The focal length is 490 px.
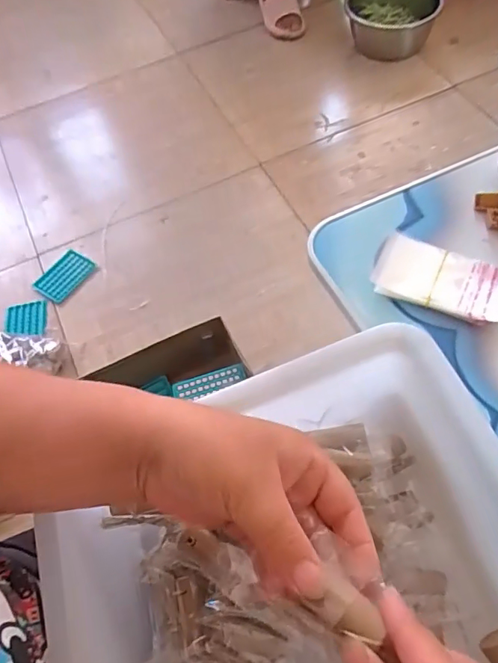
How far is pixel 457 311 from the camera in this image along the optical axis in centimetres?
40.6

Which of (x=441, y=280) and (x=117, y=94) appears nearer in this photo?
(x=441, y=280)

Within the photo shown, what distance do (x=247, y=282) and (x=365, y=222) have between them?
2.170 feet

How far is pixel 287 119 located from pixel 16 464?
4.511 ft

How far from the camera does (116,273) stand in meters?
1.247

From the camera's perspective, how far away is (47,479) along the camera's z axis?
0.261m

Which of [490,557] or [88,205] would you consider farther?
[88,205]

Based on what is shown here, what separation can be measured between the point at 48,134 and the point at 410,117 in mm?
1068

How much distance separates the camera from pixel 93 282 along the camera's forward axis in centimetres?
118.6

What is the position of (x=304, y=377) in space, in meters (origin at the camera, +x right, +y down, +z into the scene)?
(0.040, 0.034, 0.348)

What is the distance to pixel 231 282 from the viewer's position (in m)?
1.135

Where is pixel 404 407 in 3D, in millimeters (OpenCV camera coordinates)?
(119, 59, 365)

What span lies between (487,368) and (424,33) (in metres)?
1.461

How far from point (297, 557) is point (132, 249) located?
113.2cm

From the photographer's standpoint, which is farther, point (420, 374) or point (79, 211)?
point (79, 211)

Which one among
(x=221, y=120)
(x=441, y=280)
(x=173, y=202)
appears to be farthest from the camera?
(x=221, y=120)

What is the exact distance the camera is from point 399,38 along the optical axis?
1496mm

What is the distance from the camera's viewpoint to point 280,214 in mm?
1232

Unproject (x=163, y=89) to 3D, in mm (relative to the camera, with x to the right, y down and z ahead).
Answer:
(-253, -721, 1578)

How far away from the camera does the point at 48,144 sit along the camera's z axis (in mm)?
1576

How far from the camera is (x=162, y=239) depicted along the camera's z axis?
1280 millimetres

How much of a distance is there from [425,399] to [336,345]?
0.078 metres

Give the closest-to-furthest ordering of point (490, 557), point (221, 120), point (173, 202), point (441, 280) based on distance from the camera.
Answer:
point (490, 557) → point (441, 280) → point (173, 202) → point (221, 120)
